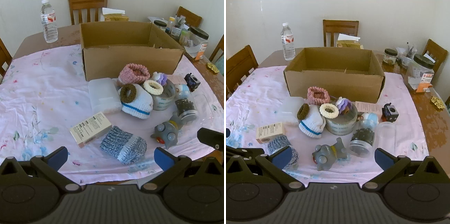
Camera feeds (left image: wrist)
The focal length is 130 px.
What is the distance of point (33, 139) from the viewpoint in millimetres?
252

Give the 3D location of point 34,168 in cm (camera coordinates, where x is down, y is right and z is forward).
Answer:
(3.8, -5.3, 7.4)

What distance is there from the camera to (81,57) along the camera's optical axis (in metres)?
0.419

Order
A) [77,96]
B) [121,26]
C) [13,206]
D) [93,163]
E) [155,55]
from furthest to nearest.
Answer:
[121,26] > [77,96] > [155,55] > [93,163] > [13,206]

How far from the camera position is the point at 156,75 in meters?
0.281

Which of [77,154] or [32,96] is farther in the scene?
[32,96]

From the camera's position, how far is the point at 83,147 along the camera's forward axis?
257 mm

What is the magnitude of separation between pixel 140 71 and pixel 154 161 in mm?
196

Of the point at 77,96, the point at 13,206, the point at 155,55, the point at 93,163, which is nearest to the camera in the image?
the point at 13,206

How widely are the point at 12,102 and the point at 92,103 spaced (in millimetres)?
240

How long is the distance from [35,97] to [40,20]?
1.276 m

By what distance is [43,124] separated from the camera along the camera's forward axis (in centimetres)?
27.5

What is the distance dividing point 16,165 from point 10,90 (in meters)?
0.374

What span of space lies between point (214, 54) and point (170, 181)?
1.427 m

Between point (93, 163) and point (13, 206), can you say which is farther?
point (93, 163)

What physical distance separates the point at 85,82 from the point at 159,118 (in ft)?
0.705

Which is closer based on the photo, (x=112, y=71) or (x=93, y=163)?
(x=93, y=163)

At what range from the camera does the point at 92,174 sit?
0.227m

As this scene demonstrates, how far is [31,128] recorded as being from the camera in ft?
0.874

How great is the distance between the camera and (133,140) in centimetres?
22.1

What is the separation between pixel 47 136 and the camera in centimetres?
26.1

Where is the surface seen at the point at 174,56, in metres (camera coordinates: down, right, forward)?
(-0.146, 0.163, 0.296)

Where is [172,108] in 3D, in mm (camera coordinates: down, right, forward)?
(-10, 153, 313)
